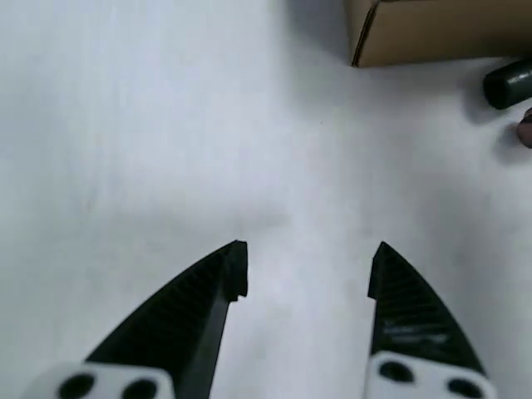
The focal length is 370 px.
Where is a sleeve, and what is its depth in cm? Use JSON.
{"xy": [509, 83], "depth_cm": 16.6}
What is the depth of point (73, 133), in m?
0.19
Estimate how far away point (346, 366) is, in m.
0.17
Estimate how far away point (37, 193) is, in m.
0.19
